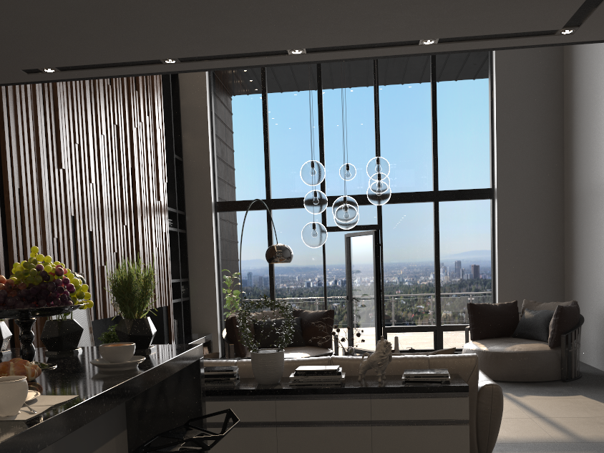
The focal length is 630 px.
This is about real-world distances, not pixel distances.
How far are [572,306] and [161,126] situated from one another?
18.3 ft

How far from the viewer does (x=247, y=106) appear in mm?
10143

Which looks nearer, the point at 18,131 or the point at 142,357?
the point at 142,357

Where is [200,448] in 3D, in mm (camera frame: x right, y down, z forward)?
(-295, 636, 1735)

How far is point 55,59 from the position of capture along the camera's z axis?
12.1ft

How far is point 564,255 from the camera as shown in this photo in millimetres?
9284

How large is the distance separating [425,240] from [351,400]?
6.36 metres

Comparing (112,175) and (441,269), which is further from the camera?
(441,269)

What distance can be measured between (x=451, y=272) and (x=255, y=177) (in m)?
3.39

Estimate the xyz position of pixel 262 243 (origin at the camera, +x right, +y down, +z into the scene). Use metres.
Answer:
(-0.62, 0.28, 9.99)

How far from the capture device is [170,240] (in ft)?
30.7

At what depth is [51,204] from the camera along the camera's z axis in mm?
5218

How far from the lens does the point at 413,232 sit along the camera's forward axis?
9780 mm

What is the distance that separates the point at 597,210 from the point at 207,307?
5.66 m

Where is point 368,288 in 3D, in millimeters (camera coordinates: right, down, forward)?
(1069, 993, 9980)

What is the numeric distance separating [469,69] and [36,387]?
9348 mm

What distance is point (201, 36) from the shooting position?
345 cm

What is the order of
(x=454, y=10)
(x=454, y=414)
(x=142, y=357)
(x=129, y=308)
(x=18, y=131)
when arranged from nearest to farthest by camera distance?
(x=142, y=357) < (x=129, y=308) < (x=454, y=10) < (x=454, y=414) < (x=18, y=131)

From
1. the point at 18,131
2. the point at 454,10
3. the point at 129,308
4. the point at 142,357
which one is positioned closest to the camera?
the point at 142,357

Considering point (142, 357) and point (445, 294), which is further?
point (445, 294)

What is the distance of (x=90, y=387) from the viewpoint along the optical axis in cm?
147

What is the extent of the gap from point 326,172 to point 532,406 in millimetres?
5117

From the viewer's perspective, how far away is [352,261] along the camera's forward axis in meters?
10.4
